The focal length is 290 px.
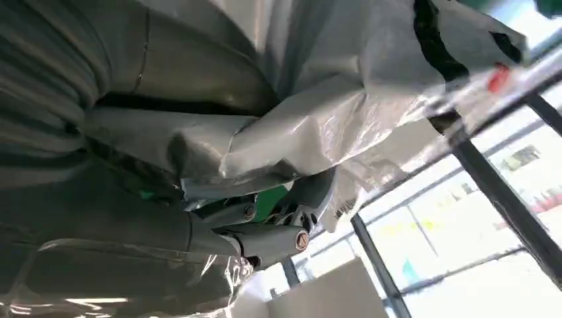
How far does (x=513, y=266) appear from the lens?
2.02 meters

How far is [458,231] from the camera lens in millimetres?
2256

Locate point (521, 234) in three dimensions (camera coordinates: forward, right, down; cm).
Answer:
(198.6, 168.3, 51.3)

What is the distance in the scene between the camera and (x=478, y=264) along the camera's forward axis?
214.1 centimetres

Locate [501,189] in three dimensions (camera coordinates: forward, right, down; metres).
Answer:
(2.079, 1.610, 0.207)

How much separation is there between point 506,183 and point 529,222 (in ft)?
0.96

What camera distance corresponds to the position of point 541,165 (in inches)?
78.36

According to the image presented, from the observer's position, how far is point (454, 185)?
231.6 cm

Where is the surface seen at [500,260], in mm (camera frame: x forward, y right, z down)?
(2069, 1593, 723)

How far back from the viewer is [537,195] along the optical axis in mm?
1990

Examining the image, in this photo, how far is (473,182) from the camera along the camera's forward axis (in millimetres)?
2226

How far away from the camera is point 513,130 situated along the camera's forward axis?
2.11 m

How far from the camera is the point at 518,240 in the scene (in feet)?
6.61
